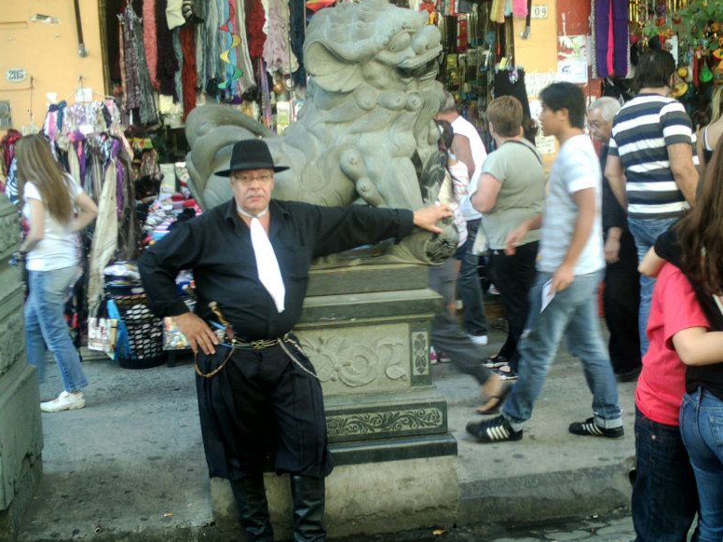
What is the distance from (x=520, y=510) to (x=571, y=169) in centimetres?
174

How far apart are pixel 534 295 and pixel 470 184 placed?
230 centimetres

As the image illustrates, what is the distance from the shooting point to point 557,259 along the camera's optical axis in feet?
17.1

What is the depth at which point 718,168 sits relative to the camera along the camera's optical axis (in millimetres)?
2862

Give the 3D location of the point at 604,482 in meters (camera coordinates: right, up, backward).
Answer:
(1.22, -1.06, -4.93)

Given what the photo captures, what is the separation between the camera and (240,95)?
914 cm

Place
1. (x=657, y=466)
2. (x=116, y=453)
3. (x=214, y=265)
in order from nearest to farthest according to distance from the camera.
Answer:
(x=657, y=466) → (x=214, y=265) → (x=116, y=453)

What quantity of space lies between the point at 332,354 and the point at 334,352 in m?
0.01

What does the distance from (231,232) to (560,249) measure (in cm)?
192

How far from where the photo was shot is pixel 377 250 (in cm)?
459

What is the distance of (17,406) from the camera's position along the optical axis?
14.7ft

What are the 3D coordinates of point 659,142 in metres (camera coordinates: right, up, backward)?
(1.75, 0.76, -5.79)

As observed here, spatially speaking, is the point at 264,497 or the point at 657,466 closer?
the point at 657,466

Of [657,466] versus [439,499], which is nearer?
[657,466]

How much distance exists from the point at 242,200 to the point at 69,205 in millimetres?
2530

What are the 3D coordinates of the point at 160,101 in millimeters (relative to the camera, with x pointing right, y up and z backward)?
(-1834, 1545, -9023)

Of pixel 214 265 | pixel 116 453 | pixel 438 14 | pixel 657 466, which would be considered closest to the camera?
pixel 657 466

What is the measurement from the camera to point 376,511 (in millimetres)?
4597

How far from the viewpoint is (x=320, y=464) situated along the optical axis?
4.22m

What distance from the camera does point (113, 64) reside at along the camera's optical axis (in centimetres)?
882

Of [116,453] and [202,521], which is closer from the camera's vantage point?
[202,521]

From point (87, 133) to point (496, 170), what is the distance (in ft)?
11.9

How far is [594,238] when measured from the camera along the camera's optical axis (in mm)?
5139
